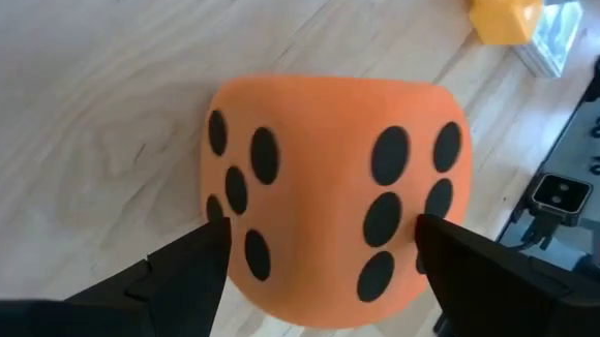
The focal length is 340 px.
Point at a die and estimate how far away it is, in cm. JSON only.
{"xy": [336, 153], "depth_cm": 8.1}
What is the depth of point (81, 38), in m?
0.11
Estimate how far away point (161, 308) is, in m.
0.06
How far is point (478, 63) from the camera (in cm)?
25.6
